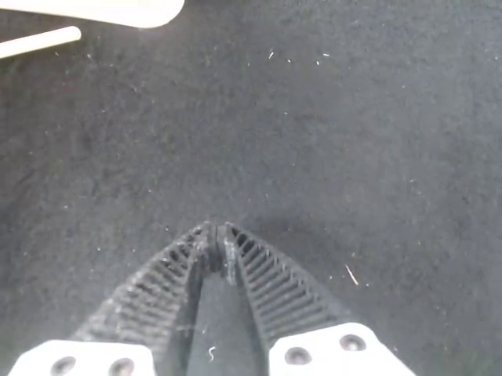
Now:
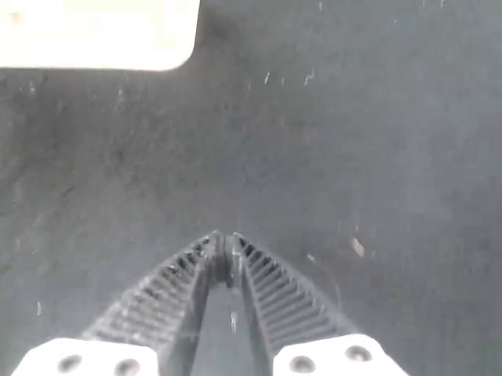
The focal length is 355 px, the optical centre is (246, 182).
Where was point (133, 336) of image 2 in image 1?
on the gripper
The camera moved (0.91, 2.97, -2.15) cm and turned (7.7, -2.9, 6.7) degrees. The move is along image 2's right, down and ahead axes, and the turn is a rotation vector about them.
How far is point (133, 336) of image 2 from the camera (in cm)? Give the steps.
In image 1: it moves with the camera, so can't triangulate
Depth ~ 8.2 cm
